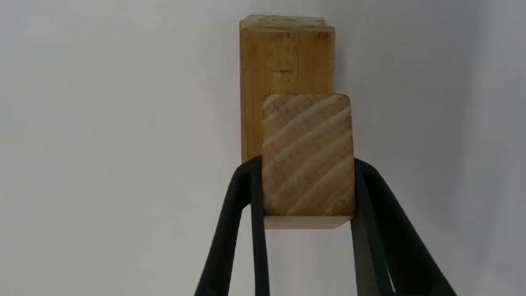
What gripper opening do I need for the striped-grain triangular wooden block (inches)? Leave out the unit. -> 1.0
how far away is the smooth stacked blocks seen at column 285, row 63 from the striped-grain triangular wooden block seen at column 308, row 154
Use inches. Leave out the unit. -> 1.4
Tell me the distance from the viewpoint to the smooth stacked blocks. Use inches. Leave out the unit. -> 5.0
